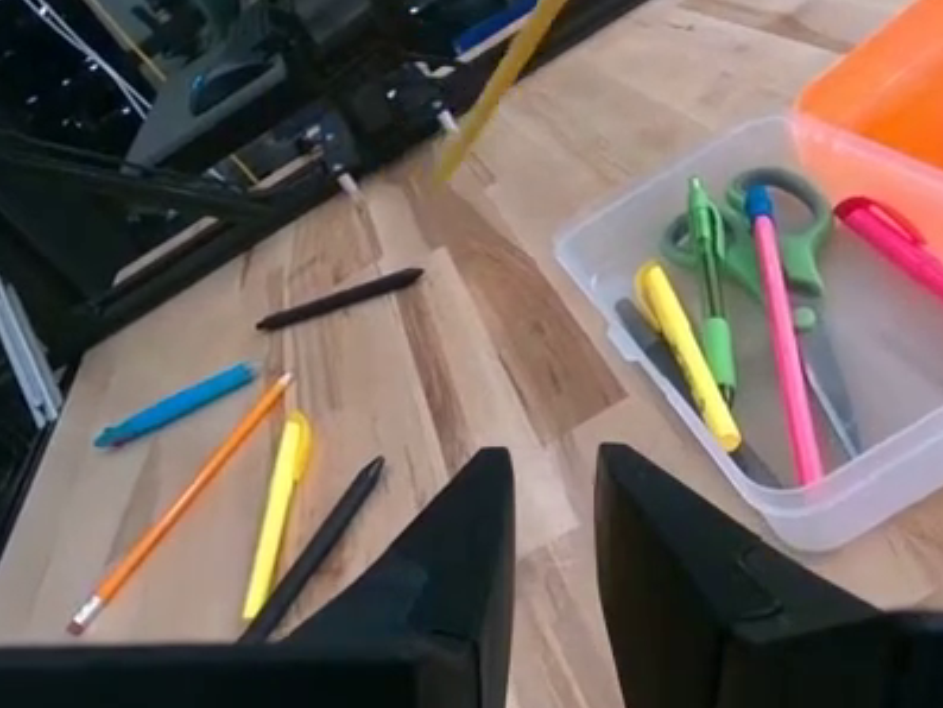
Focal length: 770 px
the yellow marker located at <295, 450> lateral offset from jaws: 11 cm left
remaining stroke from the fingertips to the pink pen located at <875, 222>: 22 cm
TCP advance needed to reach the yellow marker located at <295, 450>: 27 cm
side shift to align with the pink pen located at <875, 222>: 15 cm right
